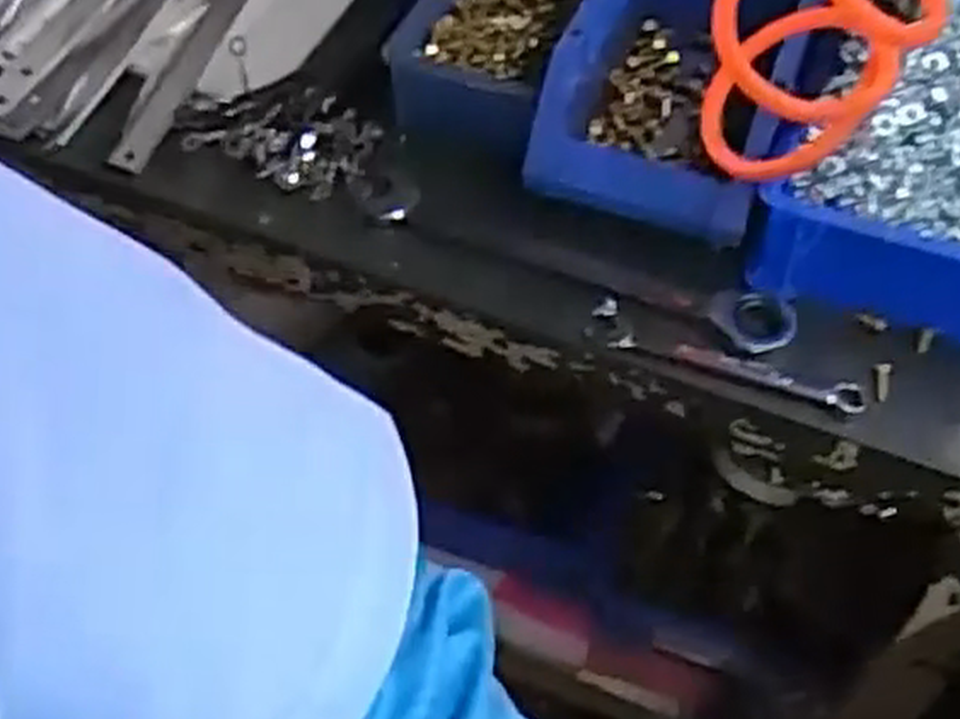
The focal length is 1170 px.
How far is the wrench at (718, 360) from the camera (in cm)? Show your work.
Edge pixels: (591, 317), (862, 414)
Physical size across the line of sight ~ 13.4 cm
Size in pixels = sqrt((862 - 591)**2 + (414 - 317)**2) = 288 px
Distance from the camera = focal length * physical size / size in pixels = 1170 * 13.4 / 288 = 54.4 cm
